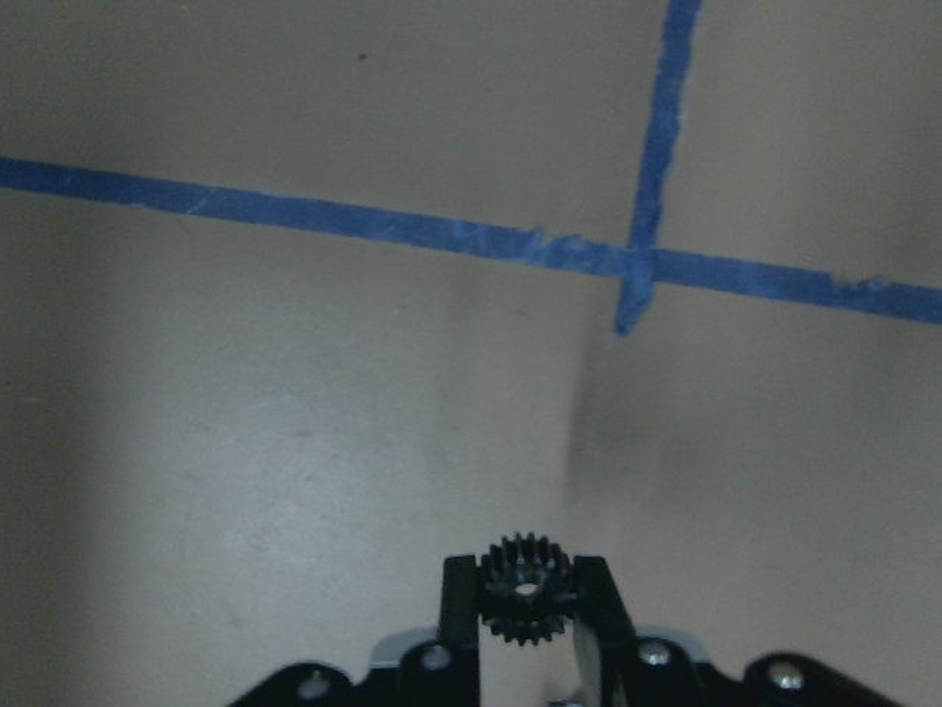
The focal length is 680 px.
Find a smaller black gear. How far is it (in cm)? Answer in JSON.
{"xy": [527, 597], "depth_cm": 15.1}
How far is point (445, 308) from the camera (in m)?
0.212
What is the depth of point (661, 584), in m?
0.209
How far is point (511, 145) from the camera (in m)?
0.207
